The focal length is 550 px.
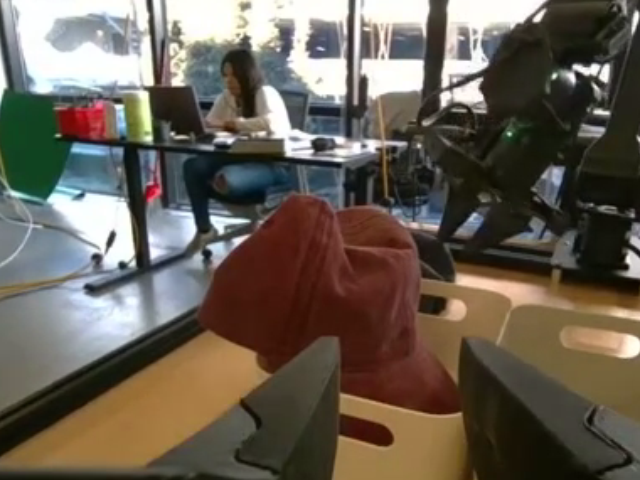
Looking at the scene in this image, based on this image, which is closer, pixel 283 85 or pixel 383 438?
pixel 383 438

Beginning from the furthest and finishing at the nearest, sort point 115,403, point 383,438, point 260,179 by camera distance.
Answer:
point 260,179 > point 115,403 > point 383,438

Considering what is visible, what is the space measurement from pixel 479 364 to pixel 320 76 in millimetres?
3315

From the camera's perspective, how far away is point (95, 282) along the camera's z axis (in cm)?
273.5

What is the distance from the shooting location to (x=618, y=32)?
49.9cm

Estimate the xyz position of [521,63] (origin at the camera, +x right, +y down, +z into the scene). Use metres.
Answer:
(0.178, -0.156, 0.477)

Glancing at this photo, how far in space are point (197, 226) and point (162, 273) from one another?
0.317 m

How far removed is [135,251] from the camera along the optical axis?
2843 millimetres

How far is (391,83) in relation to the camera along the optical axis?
3071 mm

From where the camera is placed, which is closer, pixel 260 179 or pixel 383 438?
pixel 383 438

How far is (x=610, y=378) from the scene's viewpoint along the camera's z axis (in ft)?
1.297

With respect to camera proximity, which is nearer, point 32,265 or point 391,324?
point 391,324

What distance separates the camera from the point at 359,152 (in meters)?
2.195

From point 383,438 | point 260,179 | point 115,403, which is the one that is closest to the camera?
point 383,438

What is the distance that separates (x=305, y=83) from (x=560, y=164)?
2.764 metres

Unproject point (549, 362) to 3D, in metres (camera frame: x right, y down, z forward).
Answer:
(0.180, 0.096, 0.412)

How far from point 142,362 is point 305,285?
231mm

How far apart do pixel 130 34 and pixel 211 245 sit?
5.158 ft

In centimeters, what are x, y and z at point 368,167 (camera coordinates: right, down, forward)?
(20.0, -29.5, 225.0)

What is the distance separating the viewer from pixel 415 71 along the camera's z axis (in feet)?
9.858

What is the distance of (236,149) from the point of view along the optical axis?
7.154 ft

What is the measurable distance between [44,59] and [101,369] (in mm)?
4173

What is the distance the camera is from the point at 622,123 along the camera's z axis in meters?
0.630
